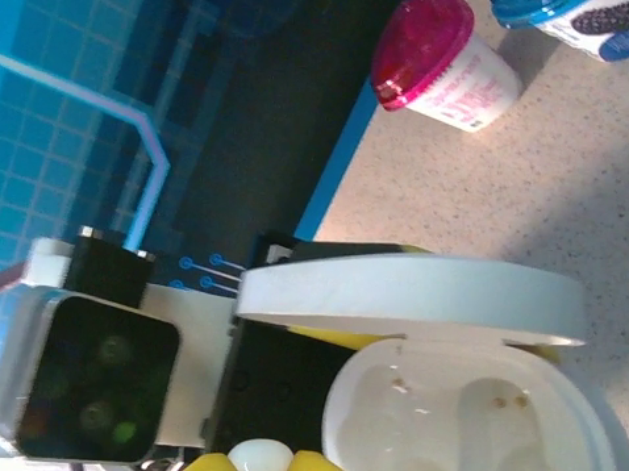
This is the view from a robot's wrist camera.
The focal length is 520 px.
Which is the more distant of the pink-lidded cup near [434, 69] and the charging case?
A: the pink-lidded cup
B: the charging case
A
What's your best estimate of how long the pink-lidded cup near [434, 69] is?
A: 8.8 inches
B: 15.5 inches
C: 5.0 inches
C
